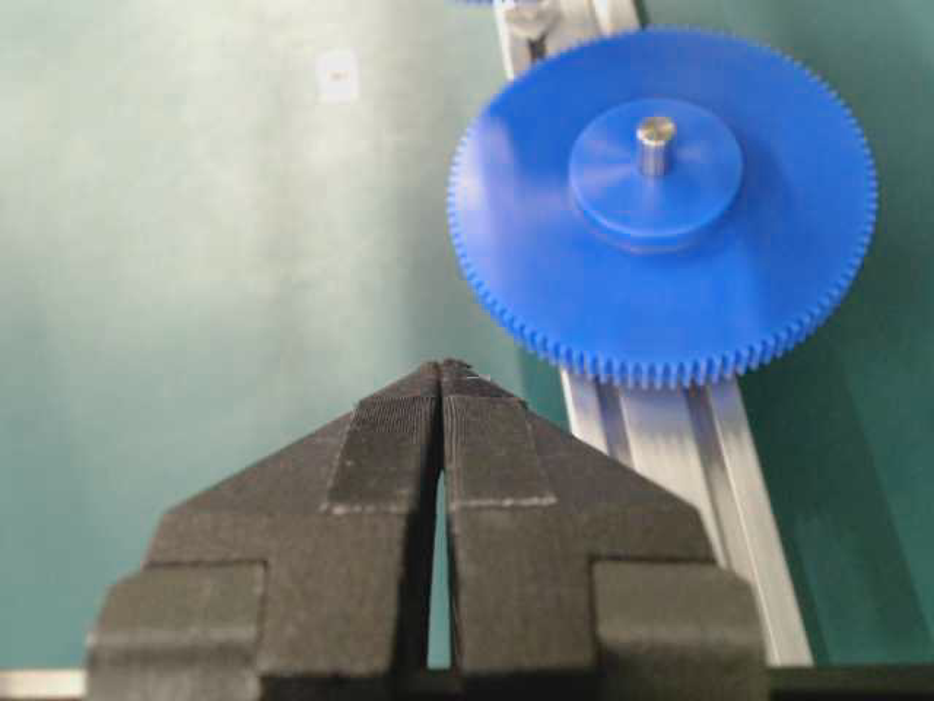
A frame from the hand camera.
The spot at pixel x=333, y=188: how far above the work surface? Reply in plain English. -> The spot at pixel x=333, y=188 is 0.0 cm above the work surface.
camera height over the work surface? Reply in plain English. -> The lens's height over the work surface is 33.9 cm.
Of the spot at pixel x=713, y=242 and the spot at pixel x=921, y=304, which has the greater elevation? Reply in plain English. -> Of the spot at pixel x=713, y=242 and the spot at pixel x=921, y=304, the spot at pixel x=713, y=242 is higher.
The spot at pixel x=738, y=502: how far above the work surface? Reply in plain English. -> Measured up from the work surface, the spot at pixel x=738, y=502 is at 2.7 cm.
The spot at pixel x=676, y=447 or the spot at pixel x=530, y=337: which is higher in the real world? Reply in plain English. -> The one that's higher is the spot at pixel x=530, y=337.
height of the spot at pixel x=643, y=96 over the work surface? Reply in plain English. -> Relative to the work surface, the height of the spot at pixel x=643, y=96 is 5.7 cm.
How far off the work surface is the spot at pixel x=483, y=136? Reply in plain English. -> The spot at pixel x=483, y=136 is 5.5 cm above the work surface.
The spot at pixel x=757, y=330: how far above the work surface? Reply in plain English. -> The spot at pixel x=757, y=330 is 5.3 cm above the work surface.
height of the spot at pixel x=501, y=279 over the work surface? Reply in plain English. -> Measured up from the work surface, the spot at pixel x=501, y=279 is at 5.3 cm.
